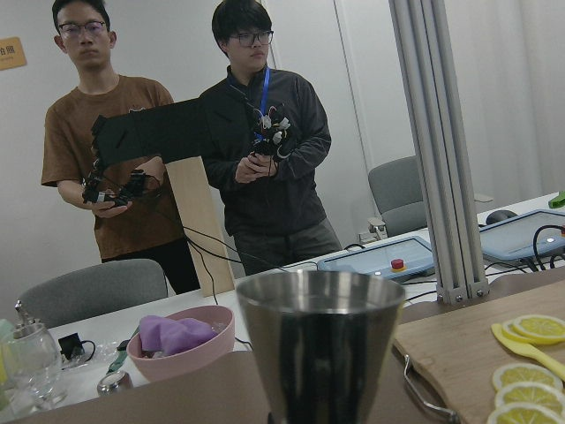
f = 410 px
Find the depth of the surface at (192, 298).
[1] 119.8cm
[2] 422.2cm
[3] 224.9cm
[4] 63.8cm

1

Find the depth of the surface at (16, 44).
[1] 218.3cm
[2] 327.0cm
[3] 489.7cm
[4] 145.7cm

1

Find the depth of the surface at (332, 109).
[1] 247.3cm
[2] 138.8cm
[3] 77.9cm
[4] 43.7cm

1

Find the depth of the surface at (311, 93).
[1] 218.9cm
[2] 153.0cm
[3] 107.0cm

2

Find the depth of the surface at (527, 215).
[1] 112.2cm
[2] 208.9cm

1

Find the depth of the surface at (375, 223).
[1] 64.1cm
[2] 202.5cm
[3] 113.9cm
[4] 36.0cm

2

